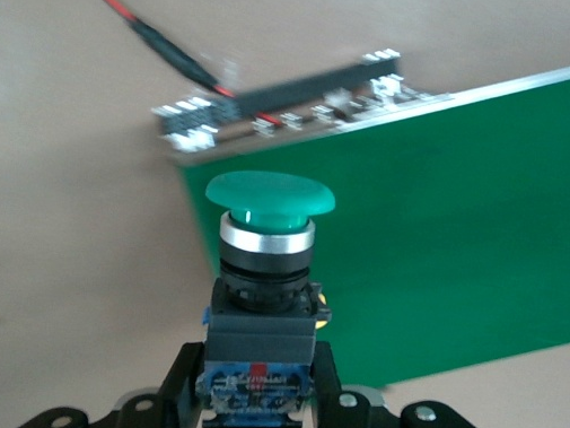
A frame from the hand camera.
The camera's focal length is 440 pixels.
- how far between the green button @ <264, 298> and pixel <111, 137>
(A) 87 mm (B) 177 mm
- B
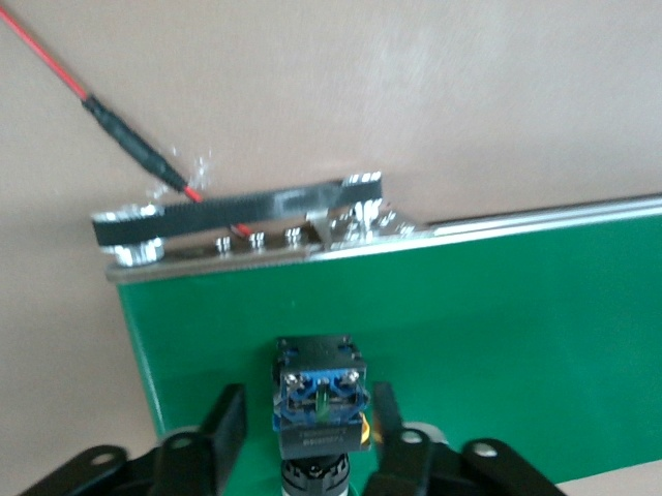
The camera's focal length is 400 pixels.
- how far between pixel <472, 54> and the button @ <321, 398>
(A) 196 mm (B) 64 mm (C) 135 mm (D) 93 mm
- A
